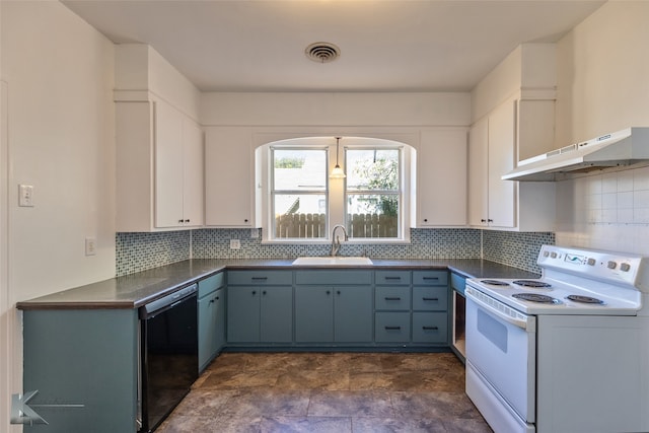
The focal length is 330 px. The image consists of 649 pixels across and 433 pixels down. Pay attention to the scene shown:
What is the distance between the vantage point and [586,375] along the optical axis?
1677 mm

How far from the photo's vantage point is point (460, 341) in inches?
116

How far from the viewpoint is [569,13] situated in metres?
2.10

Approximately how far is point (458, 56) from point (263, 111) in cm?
184

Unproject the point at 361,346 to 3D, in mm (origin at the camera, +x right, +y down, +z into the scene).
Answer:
(347, 1218, 3137)

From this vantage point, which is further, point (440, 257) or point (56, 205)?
point (440, 257)

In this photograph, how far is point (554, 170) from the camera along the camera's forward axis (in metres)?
2.01

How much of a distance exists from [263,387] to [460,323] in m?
1.77

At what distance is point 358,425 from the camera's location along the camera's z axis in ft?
6.88

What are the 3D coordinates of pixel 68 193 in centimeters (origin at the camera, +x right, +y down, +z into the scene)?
(-159, -14, 207)

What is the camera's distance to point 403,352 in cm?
314

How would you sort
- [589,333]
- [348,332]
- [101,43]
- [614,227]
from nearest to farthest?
[589,333]
[614,227]
[101,43]
[348,332]

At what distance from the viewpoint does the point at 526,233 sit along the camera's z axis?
9.43 ft

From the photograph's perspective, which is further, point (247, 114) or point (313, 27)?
point (247, 114)

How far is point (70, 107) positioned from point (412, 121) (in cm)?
279

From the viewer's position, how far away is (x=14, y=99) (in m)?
1.74

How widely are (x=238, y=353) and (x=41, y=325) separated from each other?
5.55 feet

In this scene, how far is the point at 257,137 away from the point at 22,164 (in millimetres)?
1935

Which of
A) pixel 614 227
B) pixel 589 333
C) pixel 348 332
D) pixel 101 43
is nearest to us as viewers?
pixel 589 333

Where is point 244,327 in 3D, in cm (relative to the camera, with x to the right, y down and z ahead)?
(-75, 104, 314)

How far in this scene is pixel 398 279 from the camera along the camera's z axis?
3121 mm

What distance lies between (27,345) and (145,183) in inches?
47.6

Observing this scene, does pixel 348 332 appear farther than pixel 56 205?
Yes
